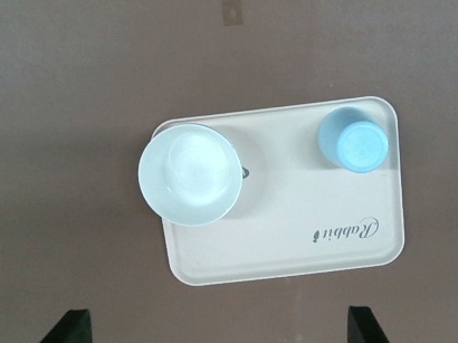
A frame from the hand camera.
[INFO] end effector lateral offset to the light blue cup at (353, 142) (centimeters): 11.2 right
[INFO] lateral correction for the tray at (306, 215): right
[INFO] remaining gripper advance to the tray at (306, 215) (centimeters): 39.3
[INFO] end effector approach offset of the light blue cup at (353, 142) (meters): 0.265
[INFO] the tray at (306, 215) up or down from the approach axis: down
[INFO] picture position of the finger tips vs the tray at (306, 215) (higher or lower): lower
